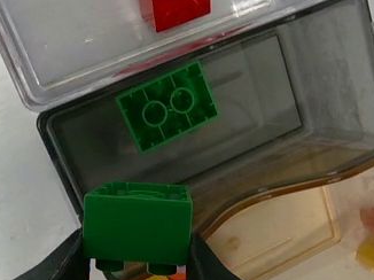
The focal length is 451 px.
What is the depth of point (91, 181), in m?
0.249
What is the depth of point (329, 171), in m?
0.226
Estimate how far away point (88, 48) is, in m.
0.236
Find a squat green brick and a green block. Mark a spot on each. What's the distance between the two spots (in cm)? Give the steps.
Squat green brick: at (170, 110), depth ≈ 23.2 cm
Green block: at (138, 226), depth ≈ 13.3 cm
Offset in the image plane ≈ 5.2 cm
Depth offset = 23.2 − 13.3 = 9.9 cm
Total distance = √(offset in the image plane² + depth offset²) = √(5.2² + 9.9²) = 11.2 cm
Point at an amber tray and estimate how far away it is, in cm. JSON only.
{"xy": [295, 240], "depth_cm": 29.6}
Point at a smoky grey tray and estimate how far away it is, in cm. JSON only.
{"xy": [306, 79], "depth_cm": 26.6}
